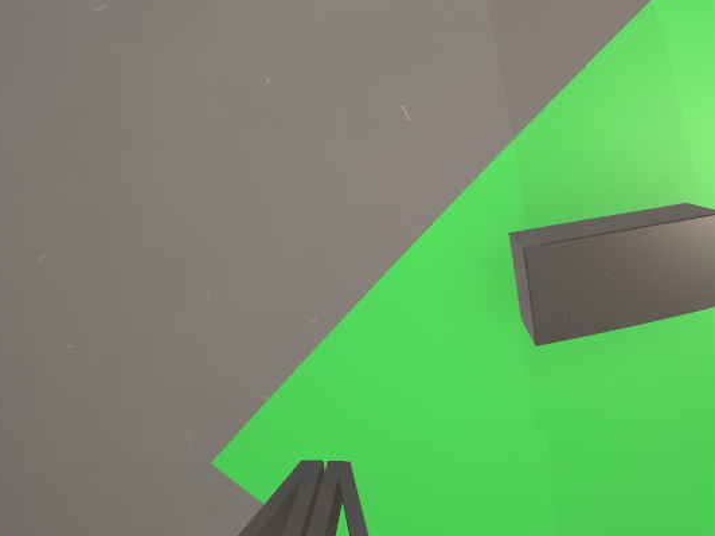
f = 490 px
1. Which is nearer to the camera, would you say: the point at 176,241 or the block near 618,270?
The block near 618,270.
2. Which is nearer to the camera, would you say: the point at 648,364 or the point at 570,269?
The point at 570,269.
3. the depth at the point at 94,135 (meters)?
0.227 metres.
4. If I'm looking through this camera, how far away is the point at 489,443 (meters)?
0.233 metres.
